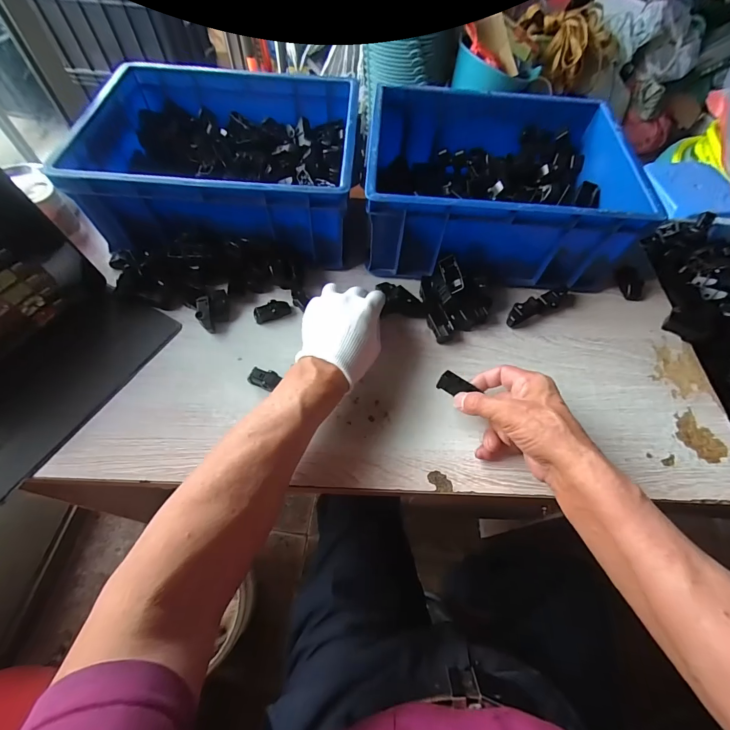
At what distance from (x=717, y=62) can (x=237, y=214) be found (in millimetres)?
2555

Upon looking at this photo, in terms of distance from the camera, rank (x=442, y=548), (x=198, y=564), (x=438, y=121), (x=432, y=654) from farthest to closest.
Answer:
1. (x=442, y=548)
2. (x=438, y=121)
3. (x=432, y=654)
4. (x=198, y=564)

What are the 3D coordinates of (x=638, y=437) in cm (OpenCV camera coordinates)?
(30.6, 8.1, 40.6)

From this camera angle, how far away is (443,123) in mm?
561

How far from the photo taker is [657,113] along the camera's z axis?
182.3 centimetres

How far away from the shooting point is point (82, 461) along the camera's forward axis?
0.378m

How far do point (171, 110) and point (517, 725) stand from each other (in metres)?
0.808

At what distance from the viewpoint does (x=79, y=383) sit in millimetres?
460

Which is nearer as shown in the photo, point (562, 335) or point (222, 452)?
point (222, 452)

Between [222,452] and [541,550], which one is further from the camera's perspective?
[541,550]

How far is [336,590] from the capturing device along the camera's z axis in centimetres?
46.6

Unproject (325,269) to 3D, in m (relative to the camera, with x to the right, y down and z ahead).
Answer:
(-0.055, -0.134, 0.508)

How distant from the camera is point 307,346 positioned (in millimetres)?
393

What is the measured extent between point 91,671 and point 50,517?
1.225 metres

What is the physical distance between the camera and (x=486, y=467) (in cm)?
38.8

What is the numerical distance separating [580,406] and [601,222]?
21.1 cm

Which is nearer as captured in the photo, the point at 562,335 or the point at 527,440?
the point at 527,440

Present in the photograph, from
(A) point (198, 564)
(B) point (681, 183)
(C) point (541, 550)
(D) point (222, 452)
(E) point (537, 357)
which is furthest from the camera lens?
(B) point (681, 183)

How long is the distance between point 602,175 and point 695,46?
2073mm

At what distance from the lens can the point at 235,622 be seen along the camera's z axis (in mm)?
718

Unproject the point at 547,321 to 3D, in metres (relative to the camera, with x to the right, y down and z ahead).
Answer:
(0.245, -0.059, 0.485)

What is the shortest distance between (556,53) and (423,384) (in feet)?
6.057

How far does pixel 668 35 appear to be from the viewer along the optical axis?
1667 millimetres
